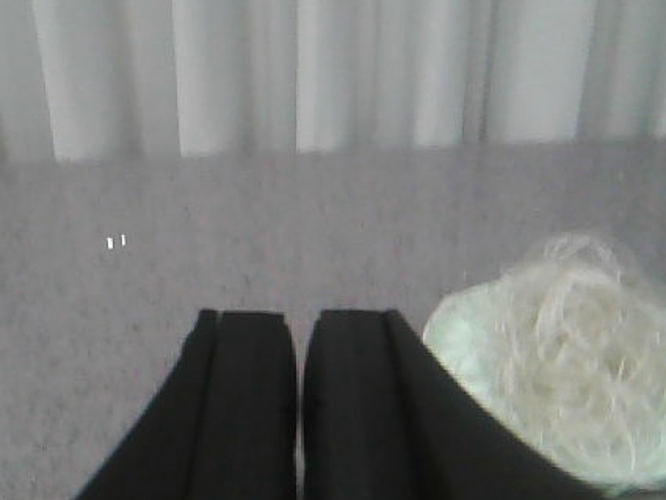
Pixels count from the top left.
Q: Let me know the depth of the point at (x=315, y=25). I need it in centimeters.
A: 75.3 centimeters
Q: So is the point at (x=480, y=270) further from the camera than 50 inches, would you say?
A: no
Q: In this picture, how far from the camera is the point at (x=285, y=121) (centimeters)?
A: 81.9 centimeters
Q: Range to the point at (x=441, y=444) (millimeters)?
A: 81 millimeters
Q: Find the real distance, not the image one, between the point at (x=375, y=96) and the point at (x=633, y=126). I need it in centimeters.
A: 29.2 centimeters
